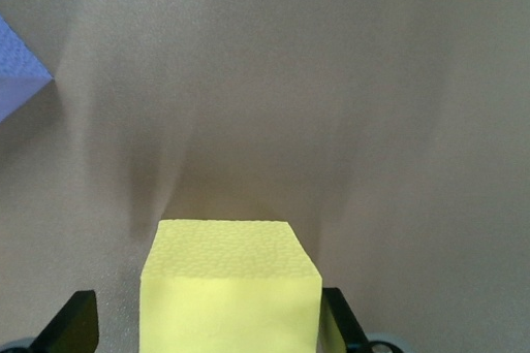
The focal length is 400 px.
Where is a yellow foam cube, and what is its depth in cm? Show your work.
Location: (230, 289)
Edge pixels: (141, 309), (318, 309)
Apparent size = 318 − 141 = 177 px
Actual size ≈ 5.8 cm
Distance = focal length × actual size ÷ apparent size = 400 × 5.8 ÷ 177 = 13.1 cm
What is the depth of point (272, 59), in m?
0.18
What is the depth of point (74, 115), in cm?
17.6
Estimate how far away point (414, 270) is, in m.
0.20
